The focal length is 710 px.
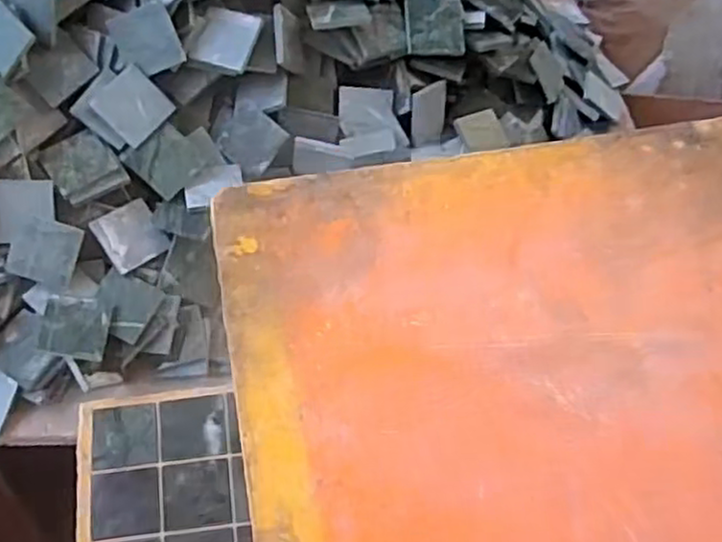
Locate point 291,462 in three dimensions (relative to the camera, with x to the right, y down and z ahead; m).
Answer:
(-0.036, 0.097, 0.347)

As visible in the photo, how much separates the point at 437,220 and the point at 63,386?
1.113 feet

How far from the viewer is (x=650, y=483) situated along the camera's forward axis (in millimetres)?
355

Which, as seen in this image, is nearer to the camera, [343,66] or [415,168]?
[415,168]

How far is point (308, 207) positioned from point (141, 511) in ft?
0.87

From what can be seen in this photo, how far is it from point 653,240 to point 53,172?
1.454ft

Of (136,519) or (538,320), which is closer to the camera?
(538,320)

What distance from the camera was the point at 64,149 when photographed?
58.1 cm

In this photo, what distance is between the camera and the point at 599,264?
405 millimetres

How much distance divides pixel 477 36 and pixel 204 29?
0.24 meters

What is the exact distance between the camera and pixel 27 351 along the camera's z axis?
549 mm

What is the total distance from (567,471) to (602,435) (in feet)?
0.09

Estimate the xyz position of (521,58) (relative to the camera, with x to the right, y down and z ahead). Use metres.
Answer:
(0.150, -0.200, 0.714)

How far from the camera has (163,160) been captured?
0.59 m

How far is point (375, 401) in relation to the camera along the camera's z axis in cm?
36.3

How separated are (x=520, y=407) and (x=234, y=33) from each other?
40.0 centimetres

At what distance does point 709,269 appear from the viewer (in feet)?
1.33

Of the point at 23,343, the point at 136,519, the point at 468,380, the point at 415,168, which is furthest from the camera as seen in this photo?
the point at 23,343

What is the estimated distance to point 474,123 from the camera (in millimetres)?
672

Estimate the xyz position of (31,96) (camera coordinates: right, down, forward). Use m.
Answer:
(-0.275, -0.142, 0.583)

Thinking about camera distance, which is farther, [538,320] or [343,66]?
[343,66]

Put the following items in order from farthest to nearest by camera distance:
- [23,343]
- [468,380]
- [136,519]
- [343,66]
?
[343,66] > [23,343] > [136,519] > [468,380]

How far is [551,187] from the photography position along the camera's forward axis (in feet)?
1.41
